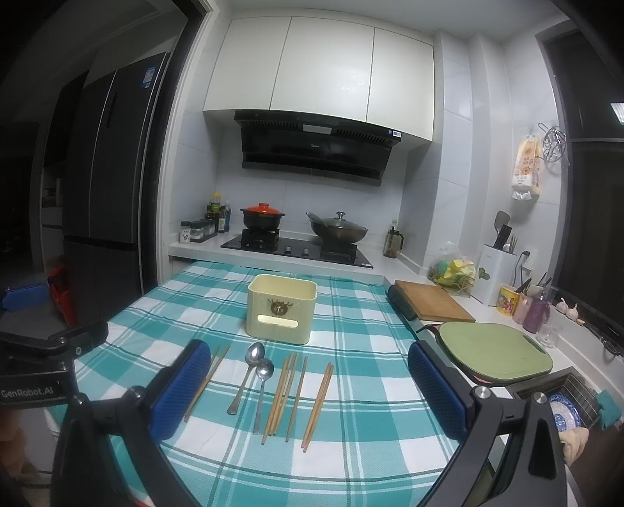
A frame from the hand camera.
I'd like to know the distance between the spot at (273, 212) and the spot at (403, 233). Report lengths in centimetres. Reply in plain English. Looks like 80.0 cm.
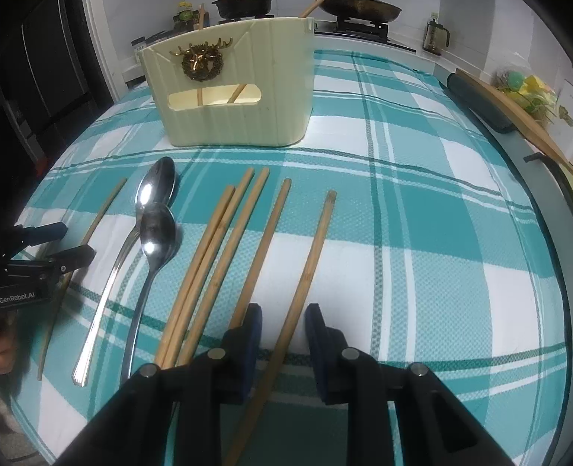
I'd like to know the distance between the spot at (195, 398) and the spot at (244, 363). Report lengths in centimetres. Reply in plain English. Looks like 2.3 cm.
